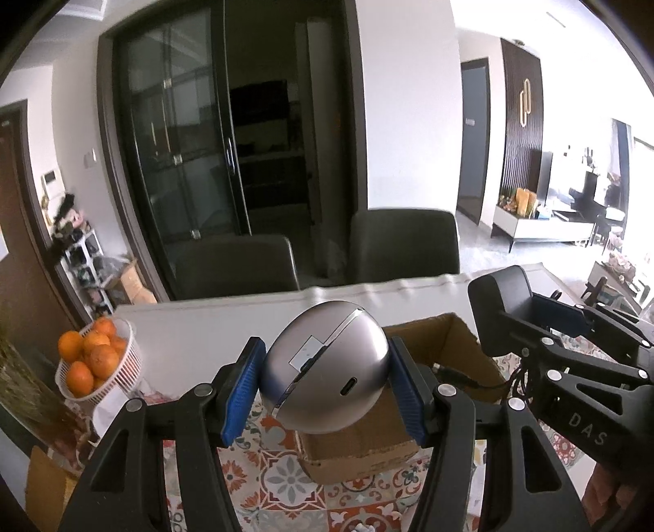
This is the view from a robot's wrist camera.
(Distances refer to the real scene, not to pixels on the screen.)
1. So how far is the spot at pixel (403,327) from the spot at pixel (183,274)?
Around 24.8 inches
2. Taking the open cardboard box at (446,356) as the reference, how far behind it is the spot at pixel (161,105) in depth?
Around 25.3 inches
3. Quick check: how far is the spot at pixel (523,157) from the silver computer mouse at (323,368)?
Around 124.4 inches
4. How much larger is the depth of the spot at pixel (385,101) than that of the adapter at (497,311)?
Around 36.5 inches
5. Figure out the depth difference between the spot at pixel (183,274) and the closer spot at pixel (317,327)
Around 22.0 inches
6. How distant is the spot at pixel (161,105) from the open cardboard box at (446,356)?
Around 68.8 inches
